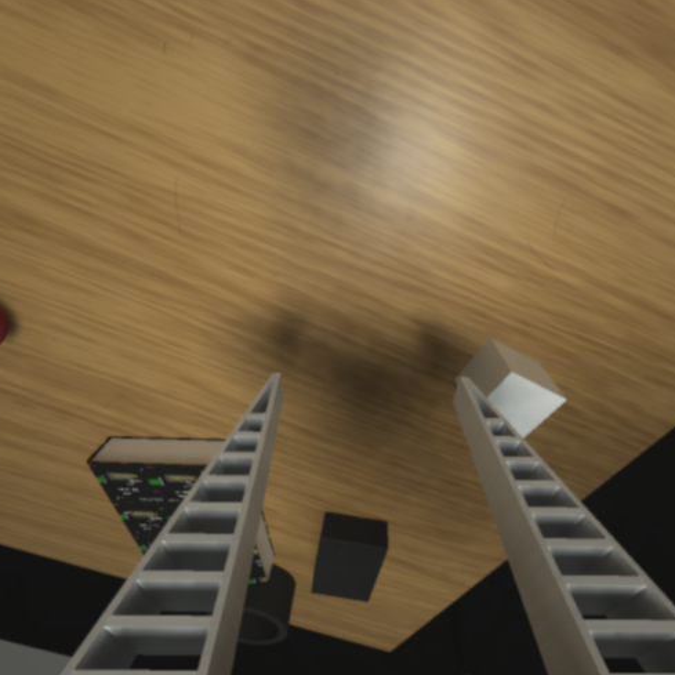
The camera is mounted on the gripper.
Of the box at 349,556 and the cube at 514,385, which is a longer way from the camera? The box
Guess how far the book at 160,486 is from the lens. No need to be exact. 301 mm
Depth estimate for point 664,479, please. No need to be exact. 1394 mm
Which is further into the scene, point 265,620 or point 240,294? Point 265,620
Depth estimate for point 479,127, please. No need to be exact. 171 mm
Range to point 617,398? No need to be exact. 244 mm
